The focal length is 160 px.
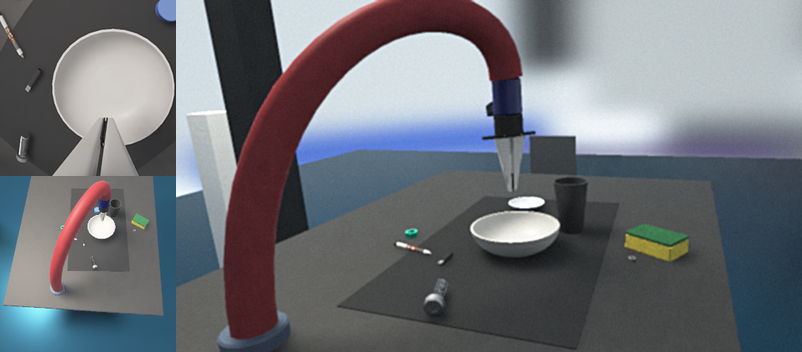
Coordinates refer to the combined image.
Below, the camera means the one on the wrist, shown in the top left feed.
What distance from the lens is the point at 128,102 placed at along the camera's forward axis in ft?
0.89

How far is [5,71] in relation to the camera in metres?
0.30

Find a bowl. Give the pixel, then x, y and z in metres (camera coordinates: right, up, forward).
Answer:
[113, 84], at (0.043, 0.006, 0.268)

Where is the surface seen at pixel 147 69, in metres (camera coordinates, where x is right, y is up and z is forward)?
(0.093, 0.030, 0.242)

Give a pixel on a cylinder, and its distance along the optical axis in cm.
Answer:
(169, 9), 20.2 cm

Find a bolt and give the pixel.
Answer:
[23, 149]

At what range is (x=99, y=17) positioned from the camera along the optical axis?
0.24 metres

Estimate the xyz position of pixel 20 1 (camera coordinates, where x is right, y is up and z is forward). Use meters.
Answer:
(-0.133, 0.161, 0.261)

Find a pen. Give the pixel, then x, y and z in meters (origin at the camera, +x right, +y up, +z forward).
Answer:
(10, 34), at (-0.149, 0.099, 0.272)

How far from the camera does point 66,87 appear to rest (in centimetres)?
26.2

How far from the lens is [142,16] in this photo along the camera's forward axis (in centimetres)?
23.2

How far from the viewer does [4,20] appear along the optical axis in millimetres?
269

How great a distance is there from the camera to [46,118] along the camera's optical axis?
0.32m

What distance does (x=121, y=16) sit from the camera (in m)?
0.24
